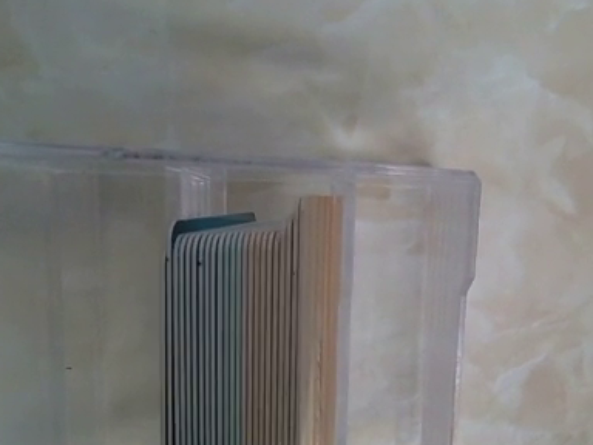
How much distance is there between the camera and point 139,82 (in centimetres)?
15.2

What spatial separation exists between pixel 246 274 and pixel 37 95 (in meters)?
0.082

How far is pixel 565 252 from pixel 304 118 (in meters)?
0.100

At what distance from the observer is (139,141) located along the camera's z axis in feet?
0.501

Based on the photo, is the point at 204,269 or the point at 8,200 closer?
the point at 204,269

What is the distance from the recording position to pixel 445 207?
18.0 centimetres

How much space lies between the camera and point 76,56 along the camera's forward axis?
0.148m

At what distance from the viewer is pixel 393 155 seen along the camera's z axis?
17.4cm

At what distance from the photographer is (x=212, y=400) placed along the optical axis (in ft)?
0.295

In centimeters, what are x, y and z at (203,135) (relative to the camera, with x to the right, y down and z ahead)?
(-2.3, -2.1, 15.7)

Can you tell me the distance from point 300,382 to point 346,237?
3.09 inches

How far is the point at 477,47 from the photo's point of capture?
0.592ft

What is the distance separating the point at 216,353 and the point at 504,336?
0.422ft

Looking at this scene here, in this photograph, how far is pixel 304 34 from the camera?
0.538 feet

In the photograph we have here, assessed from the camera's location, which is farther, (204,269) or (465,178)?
(465,178)

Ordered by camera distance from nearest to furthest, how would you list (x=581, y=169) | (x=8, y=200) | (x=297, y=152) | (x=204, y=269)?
(x=204, y=269) < (x=8, y=200) < (x=297, y=152) < (x=581, y=169)

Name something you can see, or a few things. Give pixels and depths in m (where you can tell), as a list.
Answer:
- clear case [405,376]
- credit cards [250,436]: 0.092 m

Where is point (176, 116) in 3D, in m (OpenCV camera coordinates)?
(-0.029, -0.025, 0.155)
